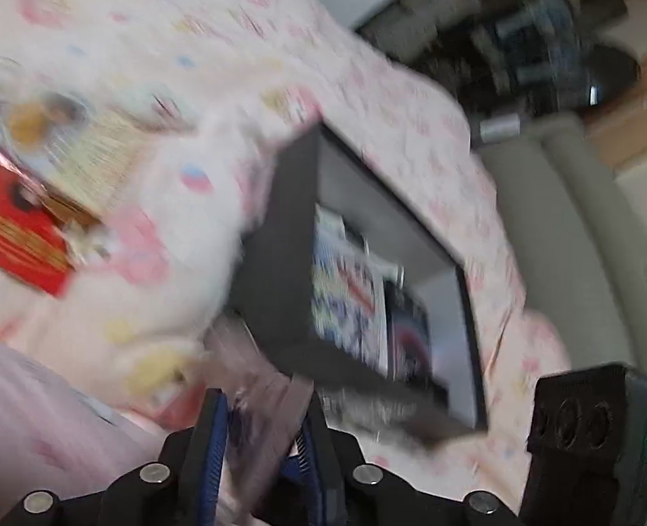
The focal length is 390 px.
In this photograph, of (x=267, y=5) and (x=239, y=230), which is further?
(x=267, y=5)

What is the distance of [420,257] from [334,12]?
169.3 centimetres

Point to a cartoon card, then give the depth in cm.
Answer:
[97,157], 24.5 cm

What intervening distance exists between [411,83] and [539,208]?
1.948 feet

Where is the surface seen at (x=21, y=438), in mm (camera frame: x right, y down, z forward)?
(-103, 60, 93)

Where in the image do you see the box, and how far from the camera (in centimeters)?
(279, 232), 28.3 centimeters

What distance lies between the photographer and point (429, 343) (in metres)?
0.479

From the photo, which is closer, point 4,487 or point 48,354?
point 4,487

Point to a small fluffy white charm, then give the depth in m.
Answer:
[147,100], 0.304 m

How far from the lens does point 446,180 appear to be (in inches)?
35.35

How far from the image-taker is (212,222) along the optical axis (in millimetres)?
285

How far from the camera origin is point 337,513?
0.067 metres

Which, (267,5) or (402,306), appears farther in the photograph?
(267,5)

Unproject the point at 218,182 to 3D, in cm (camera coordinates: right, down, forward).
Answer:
(-8.7, -6.9, 31.3)

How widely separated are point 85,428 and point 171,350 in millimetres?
109

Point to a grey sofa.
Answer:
[593,207]

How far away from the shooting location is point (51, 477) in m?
0.096

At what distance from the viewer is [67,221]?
0.678ft

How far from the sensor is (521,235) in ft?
3.760

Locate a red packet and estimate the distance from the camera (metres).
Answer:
(9,232), 0.173 metres

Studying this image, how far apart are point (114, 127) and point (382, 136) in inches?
22.81

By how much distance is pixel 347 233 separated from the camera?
444mm
